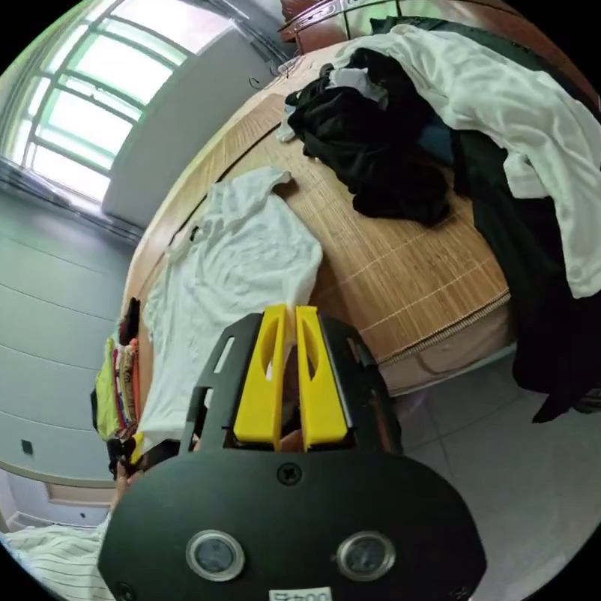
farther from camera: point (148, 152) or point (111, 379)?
point (148, 152)

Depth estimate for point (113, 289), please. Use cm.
I'd estimate 195 centimeters.

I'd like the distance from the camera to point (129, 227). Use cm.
Point (129, 227) sits about 210 centimeters away.

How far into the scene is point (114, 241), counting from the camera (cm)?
208 centimeters, roughly.

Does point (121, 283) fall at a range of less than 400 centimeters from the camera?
Yes.

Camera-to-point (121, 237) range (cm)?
Roughly 209 centimeters from the viewpoint.

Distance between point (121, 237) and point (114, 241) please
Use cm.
About 14 centimeters apart.

